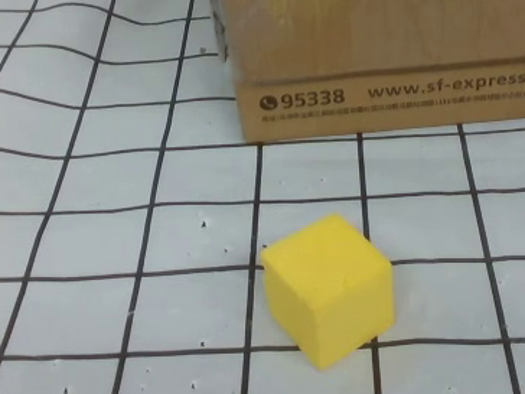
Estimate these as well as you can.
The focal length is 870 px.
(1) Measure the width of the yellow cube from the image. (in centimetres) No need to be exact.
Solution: 5 cm.
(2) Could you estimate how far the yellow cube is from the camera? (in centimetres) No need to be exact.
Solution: 29 cm.
